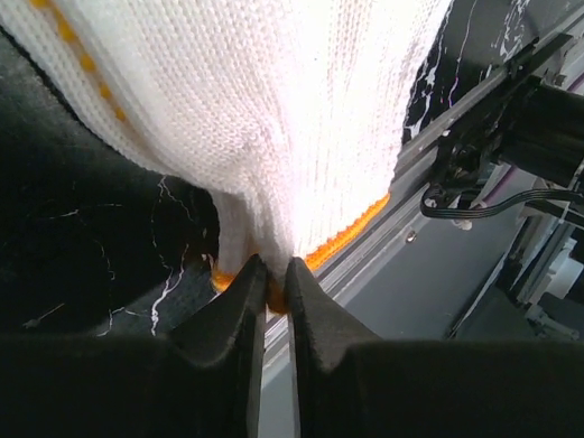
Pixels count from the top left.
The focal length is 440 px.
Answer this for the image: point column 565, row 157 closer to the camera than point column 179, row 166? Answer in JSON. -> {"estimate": false}
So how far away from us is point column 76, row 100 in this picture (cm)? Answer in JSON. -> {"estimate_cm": 8.9}
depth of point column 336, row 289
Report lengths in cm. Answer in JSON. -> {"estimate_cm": 25.7}
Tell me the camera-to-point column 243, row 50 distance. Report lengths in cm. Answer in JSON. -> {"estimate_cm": 9.4}
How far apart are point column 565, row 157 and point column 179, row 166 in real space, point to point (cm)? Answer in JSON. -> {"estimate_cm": 28.8}
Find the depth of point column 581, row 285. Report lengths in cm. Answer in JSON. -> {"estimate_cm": 119.7}
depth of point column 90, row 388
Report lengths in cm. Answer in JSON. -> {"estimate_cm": 3.1}
